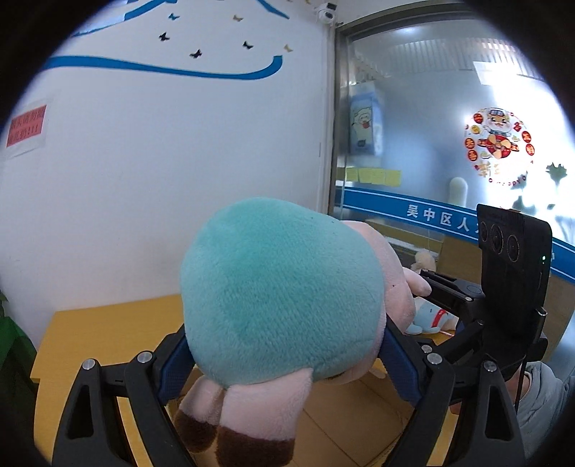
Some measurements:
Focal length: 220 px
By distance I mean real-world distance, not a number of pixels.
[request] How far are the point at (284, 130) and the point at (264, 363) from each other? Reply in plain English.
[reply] roughly 100.1 centimetres
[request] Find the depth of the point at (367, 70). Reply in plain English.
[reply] It's roughly 79.6 centimetres from the lens.
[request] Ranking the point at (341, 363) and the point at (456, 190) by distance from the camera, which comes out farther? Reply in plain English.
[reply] The point at (456, 190) is further away.
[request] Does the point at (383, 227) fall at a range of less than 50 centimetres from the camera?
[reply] no
